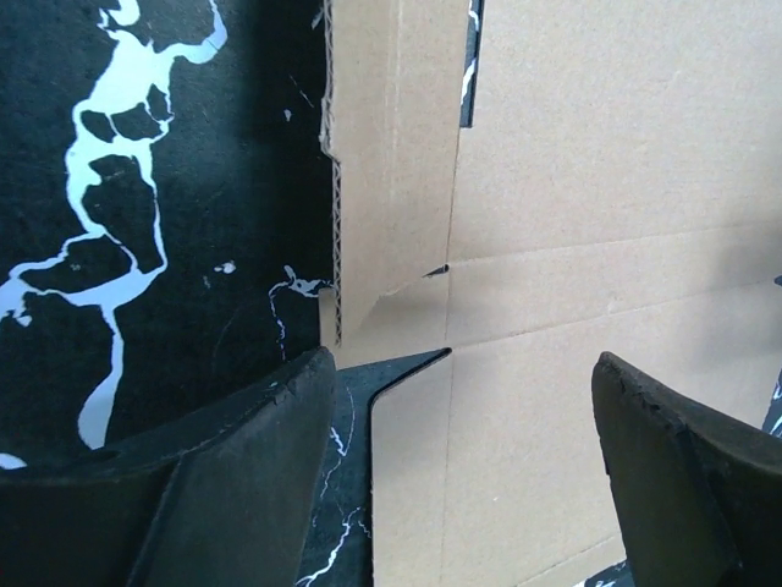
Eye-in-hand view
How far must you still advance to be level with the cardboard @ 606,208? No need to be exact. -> 6 cm
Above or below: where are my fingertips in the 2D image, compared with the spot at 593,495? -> above
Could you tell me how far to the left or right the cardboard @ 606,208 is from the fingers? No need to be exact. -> 5 cm right
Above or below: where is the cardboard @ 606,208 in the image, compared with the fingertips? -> above
